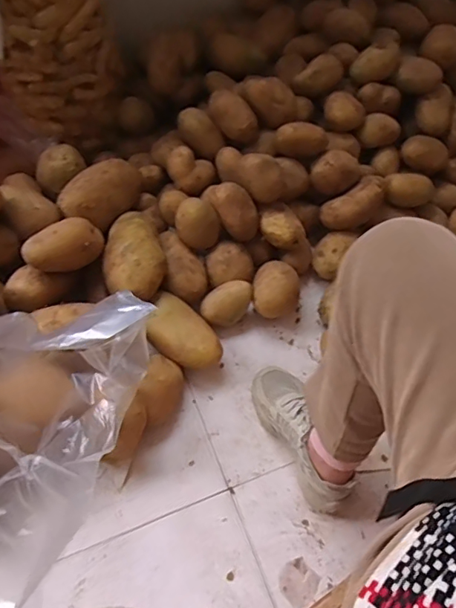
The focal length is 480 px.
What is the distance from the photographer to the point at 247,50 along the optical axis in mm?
1083

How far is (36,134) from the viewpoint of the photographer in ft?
3.237

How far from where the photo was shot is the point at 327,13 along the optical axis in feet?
3.496

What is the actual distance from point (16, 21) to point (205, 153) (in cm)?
40.5

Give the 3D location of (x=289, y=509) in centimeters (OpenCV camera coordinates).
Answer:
(9.9, 33.0, 77.4)

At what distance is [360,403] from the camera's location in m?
0.603

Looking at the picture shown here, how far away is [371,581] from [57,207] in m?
0.763

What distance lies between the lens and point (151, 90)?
3.610 ft

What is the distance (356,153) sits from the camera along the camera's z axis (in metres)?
1.041

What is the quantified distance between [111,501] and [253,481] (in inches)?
8.99

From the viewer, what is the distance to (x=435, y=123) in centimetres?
106.5

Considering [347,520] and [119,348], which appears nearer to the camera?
[119,348]

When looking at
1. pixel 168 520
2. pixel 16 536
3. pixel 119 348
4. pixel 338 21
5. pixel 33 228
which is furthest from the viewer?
pixel 338 21

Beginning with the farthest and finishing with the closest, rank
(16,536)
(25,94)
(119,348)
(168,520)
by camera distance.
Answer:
(25,94)
(168,520)
(16,536)
(119,348)

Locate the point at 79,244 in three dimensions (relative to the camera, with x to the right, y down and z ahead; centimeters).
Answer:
(-24.9, -10.0, 80.5)

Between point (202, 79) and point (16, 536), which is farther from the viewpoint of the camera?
point (202, 79)

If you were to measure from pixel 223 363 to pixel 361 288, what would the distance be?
0.423 m

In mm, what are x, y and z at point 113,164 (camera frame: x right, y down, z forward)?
(-215, -261, 904)

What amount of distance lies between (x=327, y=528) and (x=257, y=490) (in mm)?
124

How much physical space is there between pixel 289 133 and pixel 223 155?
0.137m

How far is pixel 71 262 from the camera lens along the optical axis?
806mm

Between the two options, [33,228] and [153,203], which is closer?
[33,228]

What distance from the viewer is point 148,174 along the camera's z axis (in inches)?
39.20
